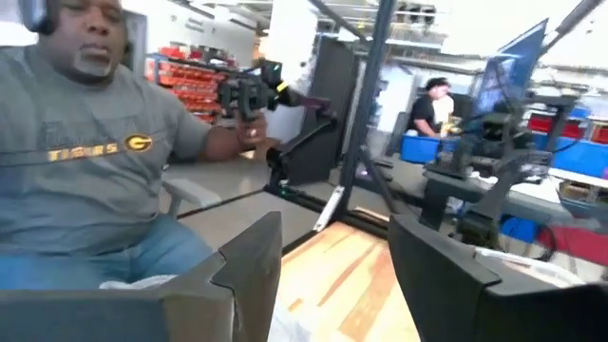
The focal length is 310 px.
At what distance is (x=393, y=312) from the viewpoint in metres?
0.574

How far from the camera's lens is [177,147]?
970 mm

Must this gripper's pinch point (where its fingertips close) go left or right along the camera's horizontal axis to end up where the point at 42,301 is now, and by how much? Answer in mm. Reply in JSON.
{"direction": "left", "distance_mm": 40}

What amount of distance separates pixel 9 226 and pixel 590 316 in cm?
94.9

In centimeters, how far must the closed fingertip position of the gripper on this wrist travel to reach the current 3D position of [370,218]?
86.5

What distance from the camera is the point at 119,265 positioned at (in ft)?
2.803

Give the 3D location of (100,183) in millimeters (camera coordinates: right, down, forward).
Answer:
(-522, 25, 767)

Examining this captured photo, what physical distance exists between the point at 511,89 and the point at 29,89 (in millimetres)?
1327

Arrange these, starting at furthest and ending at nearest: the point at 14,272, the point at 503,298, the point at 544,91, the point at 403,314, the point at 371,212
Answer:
the point at 544,91 > the point at 371,212 > the point at 14,272 > the point at 403,314 > the point at 503,298

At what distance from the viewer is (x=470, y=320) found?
6.2 cm

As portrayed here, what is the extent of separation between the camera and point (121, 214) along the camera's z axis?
0.828m

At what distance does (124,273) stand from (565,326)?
40.02 inches

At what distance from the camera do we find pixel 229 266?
0.066 m

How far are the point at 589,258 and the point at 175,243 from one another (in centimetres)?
290.1

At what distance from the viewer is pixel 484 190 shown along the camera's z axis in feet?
3.297

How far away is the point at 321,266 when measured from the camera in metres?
0.680

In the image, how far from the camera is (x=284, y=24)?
4.248 meters

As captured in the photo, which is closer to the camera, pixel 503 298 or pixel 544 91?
pixel 503 298

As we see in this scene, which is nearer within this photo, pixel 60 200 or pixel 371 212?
pixel 60 200

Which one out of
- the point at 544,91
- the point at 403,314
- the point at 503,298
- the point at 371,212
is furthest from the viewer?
the point at 544,91

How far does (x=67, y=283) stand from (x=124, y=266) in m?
0.152

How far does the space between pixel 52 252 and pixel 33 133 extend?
0.289m

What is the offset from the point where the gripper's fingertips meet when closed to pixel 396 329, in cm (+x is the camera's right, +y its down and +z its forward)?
(14.5, 25.3, 42.4)

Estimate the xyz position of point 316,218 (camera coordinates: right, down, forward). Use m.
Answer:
(0.028, 0.137, 0.934)

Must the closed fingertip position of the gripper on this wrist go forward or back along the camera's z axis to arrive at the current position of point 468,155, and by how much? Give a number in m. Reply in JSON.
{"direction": "forward", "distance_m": 0.451}

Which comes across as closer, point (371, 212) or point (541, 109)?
point (371, 212)

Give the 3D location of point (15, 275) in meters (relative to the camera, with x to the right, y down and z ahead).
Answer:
(-0.658, 0.230, 0.686)
